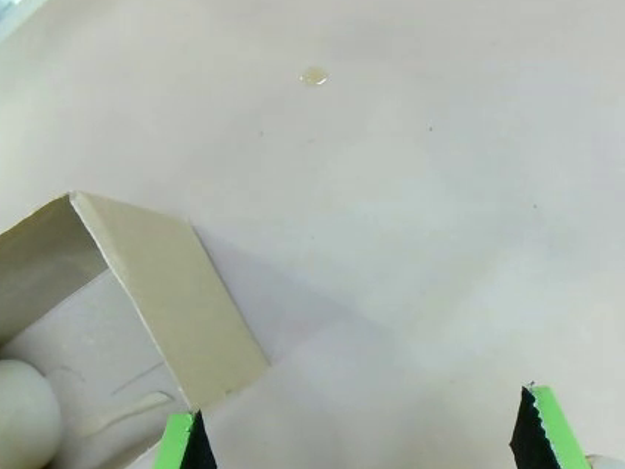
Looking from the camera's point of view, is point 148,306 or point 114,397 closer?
point 148,306

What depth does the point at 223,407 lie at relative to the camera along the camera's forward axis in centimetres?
24.5

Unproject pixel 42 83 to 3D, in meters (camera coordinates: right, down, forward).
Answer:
(-0.165, -0.095, 0.291)

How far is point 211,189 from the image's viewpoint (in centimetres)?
25.9

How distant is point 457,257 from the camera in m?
0.233

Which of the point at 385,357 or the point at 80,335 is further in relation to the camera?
the point at 80,335

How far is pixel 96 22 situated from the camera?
0.289m

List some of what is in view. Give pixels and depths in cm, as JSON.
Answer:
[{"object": "brown cardboard carrier", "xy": [139, 295], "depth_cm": 16.5}]

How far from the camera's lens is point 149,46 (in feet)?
0.913

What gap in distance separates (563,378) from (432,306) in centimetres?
7.0

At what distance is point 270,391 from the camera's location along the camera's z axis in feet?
0.791

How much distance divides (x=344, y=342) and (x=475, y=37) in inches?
6.34

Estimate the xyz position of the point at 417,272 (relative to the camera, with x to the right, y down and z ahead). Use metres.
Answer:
(0.047, 0.016, 0.235)

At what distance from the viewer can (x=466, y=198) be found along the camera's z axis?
235 mm

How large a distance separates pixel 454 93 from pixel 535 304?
105 mm

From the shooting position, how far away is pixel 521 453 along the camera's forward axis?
119 millimetres

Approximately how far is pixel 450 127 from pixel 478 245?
0.186ft

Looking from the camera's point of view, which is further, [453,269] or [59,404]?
[59,404]
